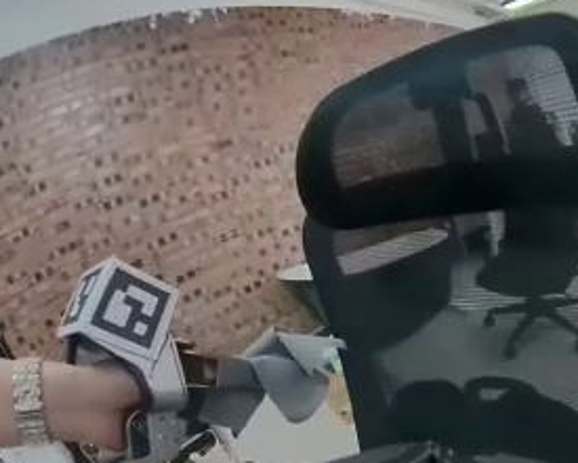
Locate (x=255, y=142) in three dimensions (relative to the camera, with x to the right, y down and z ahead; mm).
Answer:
(-208, -516, 1977)

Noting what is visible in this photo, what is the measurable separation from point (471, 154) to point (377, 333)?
0.792 ft

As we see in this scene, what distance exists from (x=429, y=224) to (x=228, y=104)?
1852 millimetres

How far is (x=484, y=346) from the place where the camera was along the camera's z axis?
262 millimetres

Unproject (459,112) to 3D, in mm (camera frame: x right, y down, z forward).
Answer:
(124, -99, 222)

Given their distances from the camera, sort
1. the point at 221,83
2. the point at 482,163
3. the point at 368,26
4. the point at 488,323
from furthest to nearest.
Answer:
the point at 368,26 > the point at 221,83 > the point at 488,323 > the point at 482,163

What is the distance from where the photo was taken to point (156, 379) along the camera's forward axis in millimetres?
241

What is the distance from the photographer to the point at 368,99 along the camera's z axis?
286mm

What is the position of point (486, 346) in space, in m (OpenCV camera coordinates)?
(0.191, 0.115, 0.260)

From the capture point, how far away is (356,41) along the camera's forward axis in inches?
87.78

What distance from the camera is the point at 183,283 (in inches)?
71.70

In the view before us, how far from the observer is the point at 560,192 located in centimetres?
17.2

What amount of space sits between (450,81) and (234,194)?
69.24 inches

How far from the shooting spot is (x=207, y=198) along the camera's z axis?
1.879m

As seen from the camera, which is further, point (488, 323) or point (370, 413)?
point (370, 413)

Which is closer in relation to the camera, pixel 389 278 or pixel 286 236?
pixel 389 278

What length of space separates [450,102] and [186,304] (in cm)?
180.1

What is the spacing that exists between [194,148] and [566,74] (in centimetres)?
187.8

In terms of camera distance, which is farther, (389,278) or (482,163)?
(389,278)

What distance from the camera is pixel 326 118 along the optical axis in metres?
0.318

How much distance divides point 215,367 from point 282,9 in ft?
7.701

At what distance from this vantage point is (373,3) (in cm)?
228.1

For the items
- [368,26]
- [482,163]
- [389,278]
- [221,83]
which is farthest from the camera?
[368,26]
